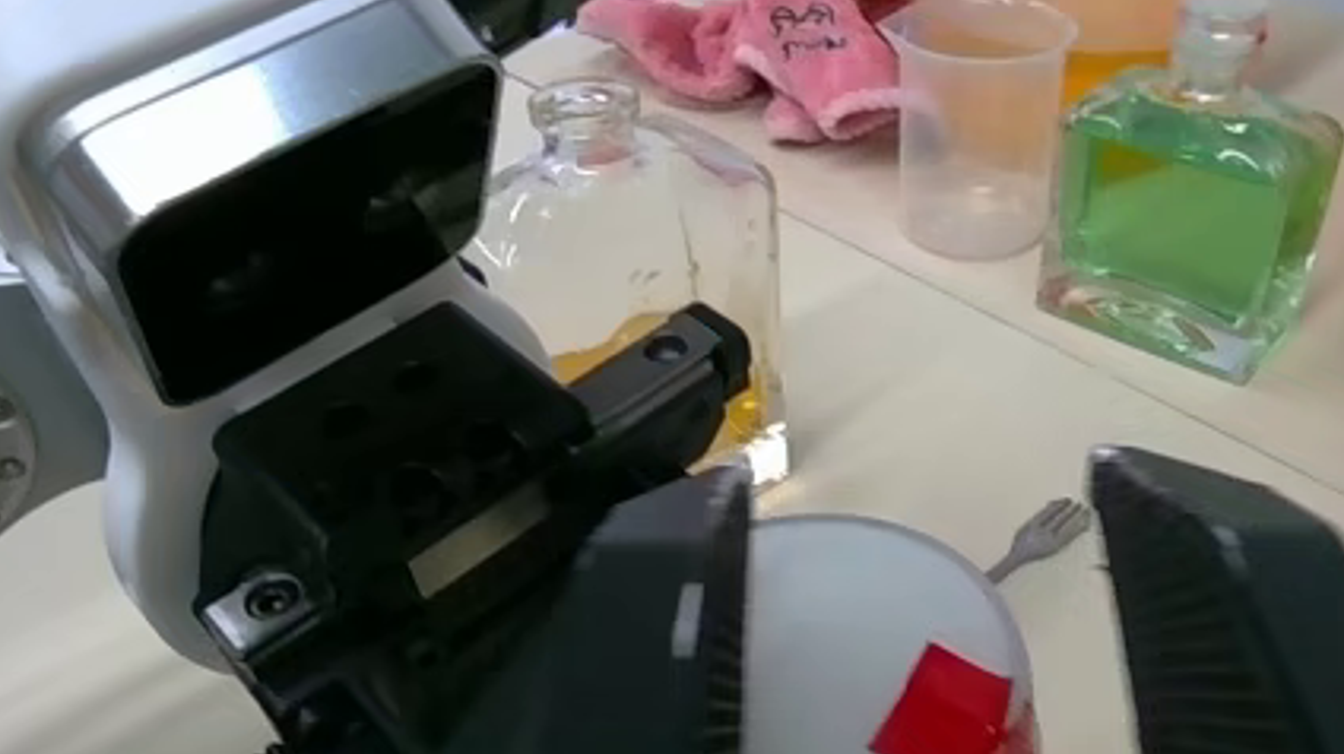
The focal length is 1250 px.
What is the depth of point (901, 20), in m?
0.505
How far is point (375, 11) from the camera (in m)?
0.109
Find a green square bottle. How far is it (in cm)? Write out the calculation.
Position in the image: (1196, 178)
Edge pixels: (1066, 138), (1323, 208)
Size in the image = sqrt((1323 - 1066)^2 + (208 - 138)^2) = 266 px
True size: about 9.3 cm
Depth = focal length * true size / size in the image = 1250 * 9.3 / 266 = 43.7 cm
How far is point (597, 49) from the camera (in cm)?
71.5
